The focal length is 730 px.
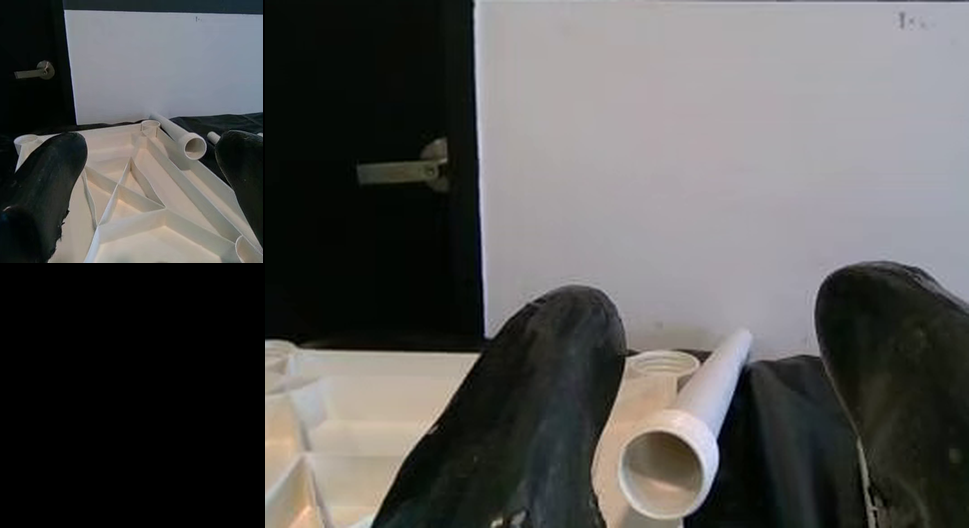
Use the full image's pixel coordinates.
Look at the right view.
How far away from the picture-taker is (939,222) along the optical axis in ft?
1.99

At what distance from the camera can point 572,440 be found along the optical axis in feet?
0.23

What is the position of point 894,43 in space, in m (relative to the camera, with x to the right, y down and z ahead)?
(0.232, -0.184, 0.589)

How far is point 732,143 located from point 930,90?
17.1 centimetres

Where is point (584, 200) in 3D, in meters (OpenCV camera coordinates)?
(-0.028, -0.058, 0.661)

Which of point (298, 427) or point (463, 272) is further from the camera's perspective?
point (463, 272)

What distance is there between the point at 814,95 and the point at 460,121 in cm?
31.7

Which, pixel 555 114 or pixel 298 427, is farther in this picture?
pixel 555 114

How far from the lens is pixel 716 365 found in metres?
0.48

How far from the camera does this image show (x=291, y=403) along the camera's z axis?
1.540 ft

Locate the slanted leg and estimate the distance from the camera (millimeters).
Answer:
(680,444), 354 millimeters

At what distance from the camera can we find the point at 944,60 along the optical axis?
1.918ft

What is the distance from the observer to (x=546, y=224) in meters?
0.67

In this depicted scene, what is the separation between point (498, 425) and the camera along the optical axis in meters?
0.07

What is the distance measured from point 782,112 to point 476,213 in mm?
292

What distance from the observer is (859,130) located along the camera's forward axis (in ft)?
1.98

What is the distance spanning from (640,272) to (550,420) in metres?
0.59

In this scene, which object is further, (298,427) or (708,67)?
(708,67)
